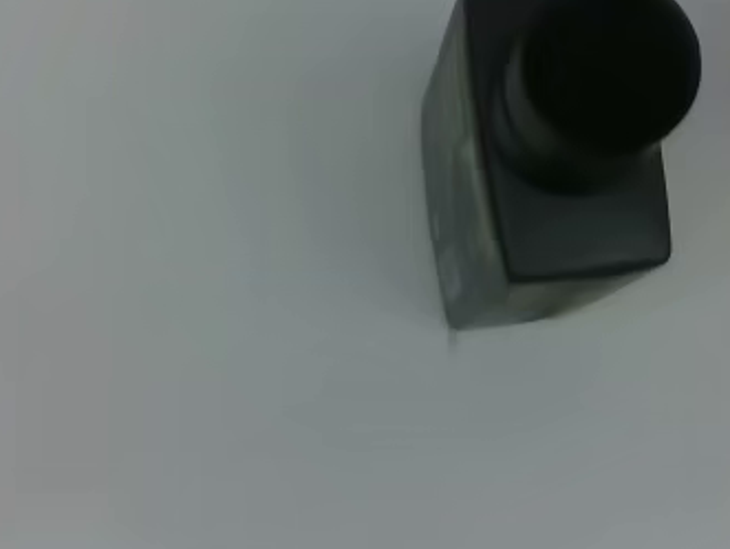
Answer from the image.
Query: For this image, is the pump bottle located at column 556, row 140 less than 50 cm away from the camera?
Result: Yep.
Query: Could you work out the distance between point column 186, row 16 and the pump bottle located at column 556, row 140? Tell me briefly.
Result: My estimate is 17.5 cm.
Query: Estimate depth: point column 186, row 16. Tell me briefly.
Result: 37.4 cm or so.
